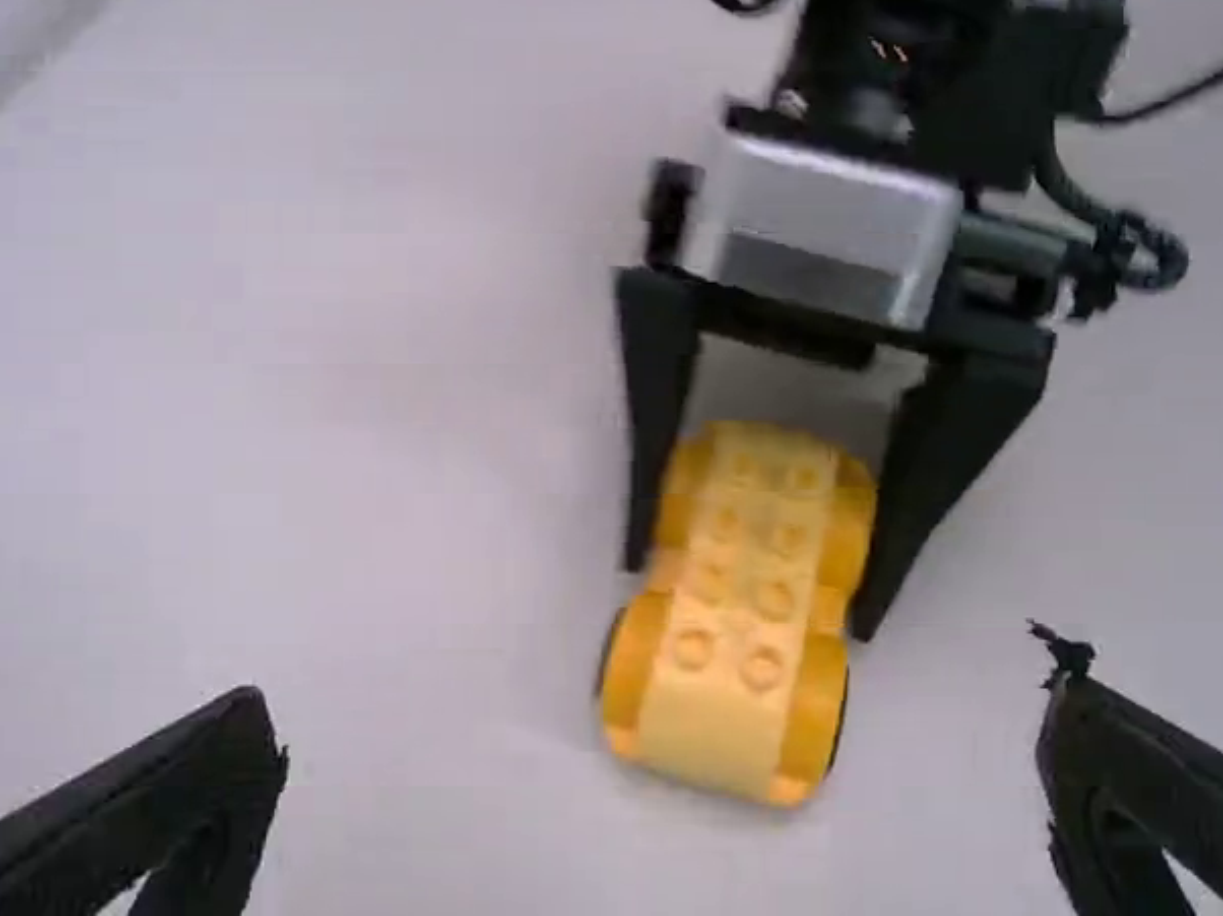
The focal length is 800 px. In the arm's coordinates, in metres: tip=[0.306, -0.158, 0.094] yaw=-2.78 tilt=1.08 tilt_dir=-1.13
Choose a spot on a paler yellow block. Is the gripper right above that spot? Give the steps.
Paler yellow block: pixel (724, 683)
Spot straight below the gripper: (736, 866)
Gap right in the image ≈ 0.002 m
Gap up in the image ≈ 0.036 m
Image right, in the arm's axes = (cos(yaw), sin(yaw)) = (cos(-2.78), sin(-2.78)) = (-0.935, -0.354)
Image up, in the arm's axes = (-sin(yaw), cos(yaw)) = (0.354, -0.935)
Move = gap right · image right + gap up · image up = 0.002 · (-0.935, -0.354) + 0.036 · (0.354, -0.935) = (0.011, -0.034) m
Goal = tip + move = (0.306, -0.158) + (0.011, -0.034) = (0.317, -0.192) m
Length of the move = √(0.011² + (-0.034)²) = 0.036 m
Lined up (within 0.02 m)? 0.036 ≥ 0.02, so no
